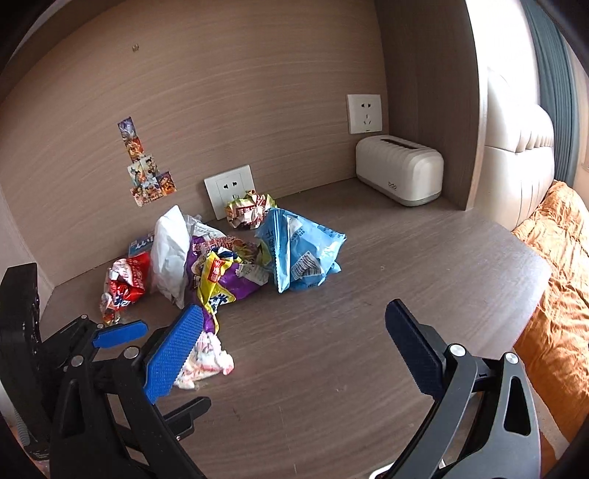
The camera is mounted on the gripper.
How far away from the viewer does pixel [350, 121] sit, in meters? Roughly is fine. The distance from the camera to pixel [350, 121] is 0.40 meters.
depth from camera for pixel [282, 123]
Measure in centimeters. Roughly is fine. The camera is separated from pixel [282, 123] by 36 centimeters.
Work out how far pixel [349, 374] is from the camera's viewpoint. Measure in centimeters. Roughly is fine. Pixel [349, 374] has a depth from the camera of 16 centimeters.
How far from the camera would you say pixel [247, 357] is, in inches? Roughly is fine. Looking through the camera, pixel [247, 357] is about 8 inches away.
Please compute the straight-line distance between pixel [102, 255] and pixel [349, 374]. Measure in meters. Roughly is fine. Pixel [349, 374] lies at a distance from pixel [102, 255] of about 0.50 meters.
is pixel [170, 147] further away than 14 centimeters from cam yes
